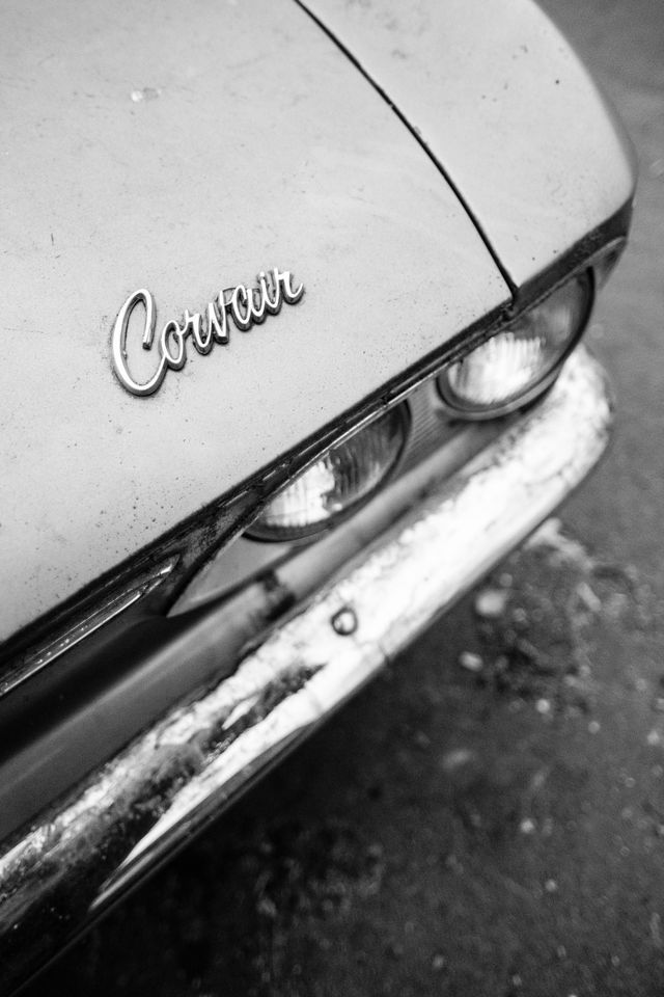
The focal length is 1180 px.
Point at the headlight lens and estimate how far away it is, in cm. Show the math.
Pixel: (334, 482)
Edge pixels: (255, 538), (407, 424)
Span in pixels = √((407 - 255)² + (538 - 424)²) = 190 px
Real span ≈ 14.4 cm
Depth = focal length · real span / span in pixels = 1180 · 14.4 / 190 = 89.4 cm
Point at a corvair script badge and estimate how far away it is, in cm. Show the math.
Pixel: (198, 325)
Edge pixels: (113, 360), (302, 286)
Span in pixels = √((302 - 113)² + (360 - 286)²) = 203 px
Real span ≈ 13.6 cm
Depth = focal length · real span / span in pixels = 1180 · 13.6 / 203 = 79.1 cm
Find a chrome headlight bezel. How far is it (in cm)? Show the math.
Pixel: (506, 330)
Edge pixels: (454, 415), (593, 287)
Span in pixels = √((593 - 454)² + (415 - 287)²) = 189 px
Real span ≈ 15.7 cm
Depth = focal length · real span / span in pixels = 1180 · 15.7 / 189 = 98.0 cm
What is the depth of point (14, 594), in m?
0.719
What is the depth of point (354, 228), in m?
0.850
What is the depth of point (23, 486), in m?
0.736
